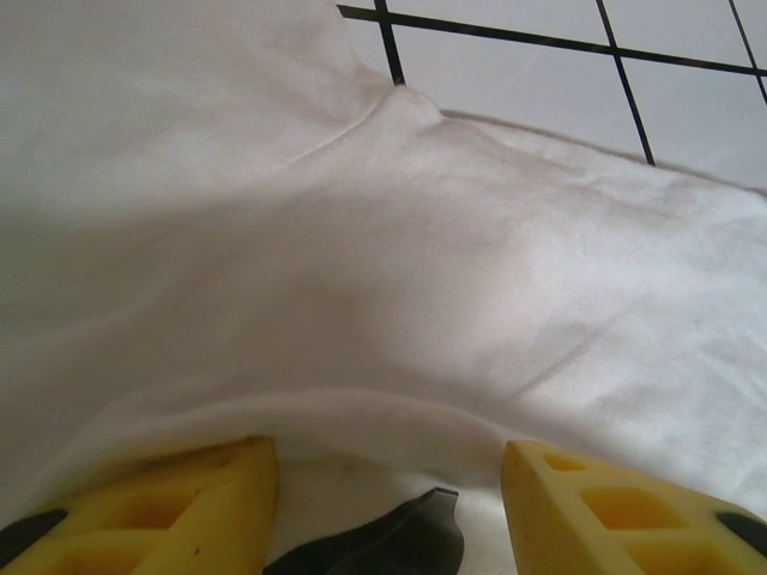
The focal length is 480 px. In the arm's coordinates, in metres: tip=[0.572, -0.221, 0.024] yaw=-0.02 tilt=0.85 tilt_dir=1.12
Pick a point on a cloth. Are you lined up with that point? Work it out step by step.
Cloth: pixel (257, 242)
Spot straight below the gripper: (375, 461)
Error right in the picture: about -0.027 m
Error up in the picture: about 0.045 m
Picture right, in the arm's axes = (cos(yaw), sin(yaw)) = (cos(-0.02), sin(-0.02)) = (1.000, -0.020)
Picture up, in the arm's axes = (-sin(yaw), cos(yaw)) = (0.020, 1.000)
Move = error right * picture right + error up * picture up = -0.027 * (1.000, -0.020) + 0.045 * (0.020, 1.000) = (-0.026, 0.046) m
New position = tip + move = (0.572, -0.221) + (-0.026, 0.046) = (0.546, -0.175) m
Distance to move = sqrt((-0.026)^2 + 0.046^2) = 0.053 m
Lined up (within 0.02 m)? 0.053 >= 0.02, so no
